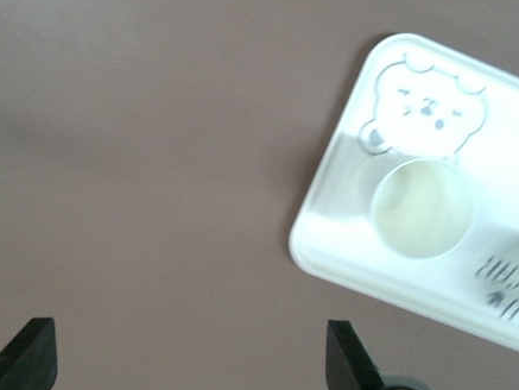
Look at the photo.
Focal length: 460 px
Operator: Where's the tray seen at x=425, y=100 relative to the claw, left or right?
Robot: Right.
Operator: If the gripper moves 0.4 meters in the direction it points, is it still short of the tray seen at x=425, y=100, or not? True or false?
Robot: False.
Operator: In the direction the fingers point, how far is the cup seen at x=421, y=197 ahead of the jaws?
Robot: 24.3 centimeters.
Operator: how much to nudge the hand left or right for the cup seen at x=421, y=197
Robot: Right 18.7 centimeters.
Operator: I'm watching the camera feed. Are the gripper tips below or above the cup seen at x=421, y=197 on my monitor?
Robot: Below.
